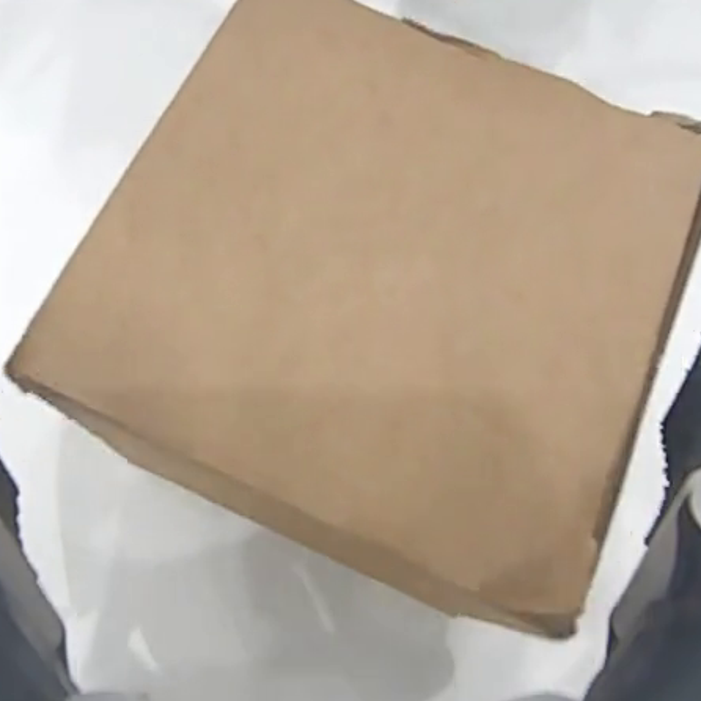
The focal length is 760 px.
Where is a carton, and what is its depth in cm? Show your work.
Position in the image: (382, 308)
Endpoints: (111, 195), (648, 396)
Apparent span = √((648 − 111)² + (396 − 195)²) = 573 px
True span ≈ 7.9 cm
Distance from the camera = focal length × true span / apparent span = 760 × 7.9 / 573 = 10.5 cm
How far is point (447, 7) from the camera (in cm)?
22.8
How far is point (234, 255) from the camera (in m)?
0.103
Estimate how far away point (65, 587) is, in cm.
16.1
